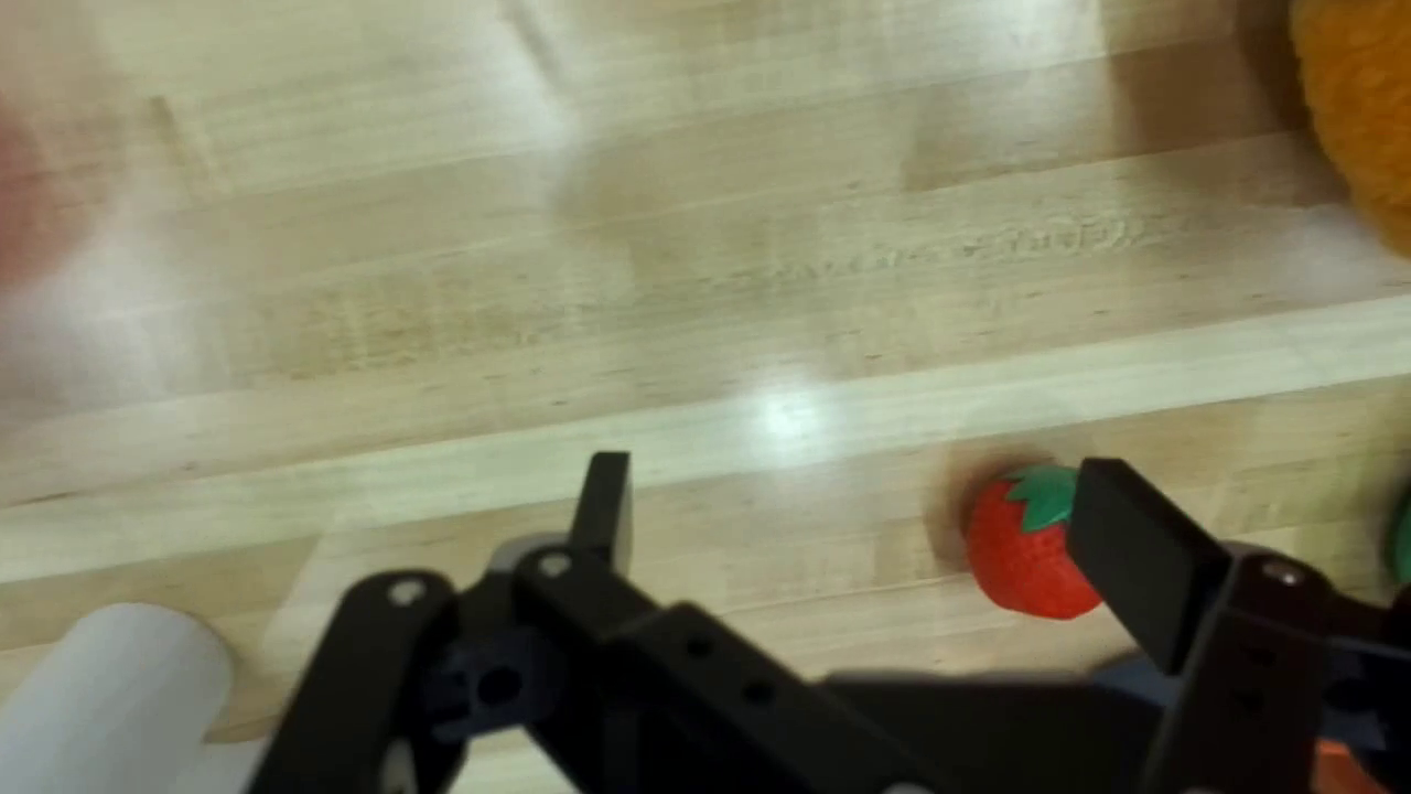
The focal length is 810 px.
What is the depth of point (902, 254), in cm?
22.1
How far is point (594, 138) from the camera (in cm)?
20.3
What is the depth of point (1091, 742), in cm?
8.5
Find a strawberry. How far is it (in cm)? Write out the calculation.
Location: (1031, 580)
Edge pixels: (1014, 472), (1041, 615)
Apparent size = √((1041 − 1014)² + (615 − 472)²) = 146 px
Actual size ≈ 4.0 cm
Depth = focal length × actual size ÷ apparent size = 810 × 4.0 ÷ 146 = 22.2 cm
